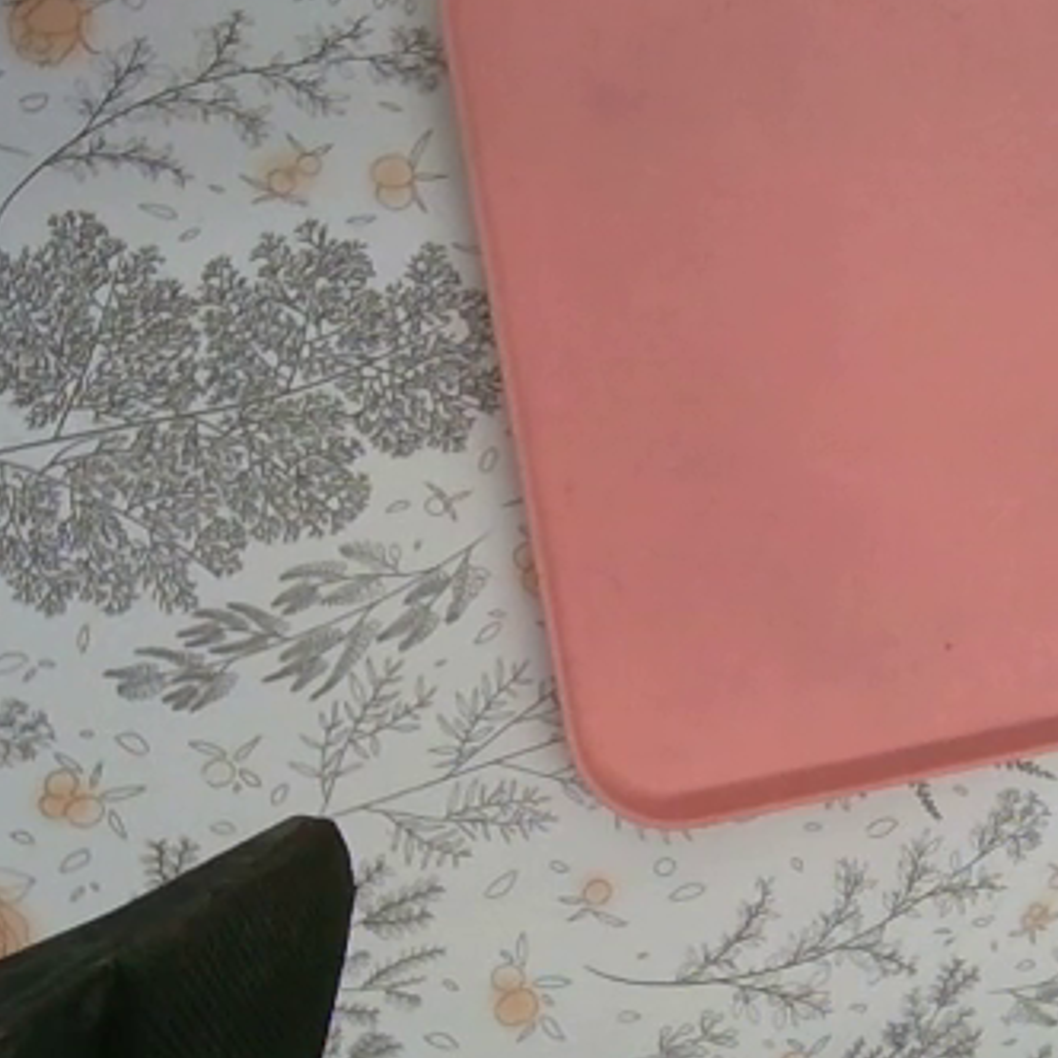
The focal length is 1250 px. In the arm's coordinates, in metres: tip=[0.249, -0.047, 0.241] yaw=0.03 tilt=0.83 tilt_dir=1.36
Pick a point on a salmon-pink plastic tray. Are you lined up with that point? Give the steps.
Salmon-pink plastic tray: pixel (944, 259)
Where the gripper would land if lowered vertically: (541, 697)
Gap right in the image: about 0.127 m
Gap up in the image: about 0.135 m
Image right, in the arm's axes = (cos(yaw), sin(yaw)) = (cos(0.03), sin(0.03)) = (1.000, 0.030)
Image up, in the arm's axes = (-sin(yaw), cos(yaw)) = (-0.030, 1.000)
Move = gap right * image right + gap up * image up = 0.127 * (1.000, 0.030) + 0.135 * (-0.030, 1.000) = (0.123, 0.139) m
Target = tip + move = (0.249, -0.047) + (0.123, 0.139) = (0.372, 0.092) m
Length of the move = sqrt(0.123^2 + 0.139^2) = 0.186 m
Lined up (within 0.02 m)? 0.186 >= 0.02, so no
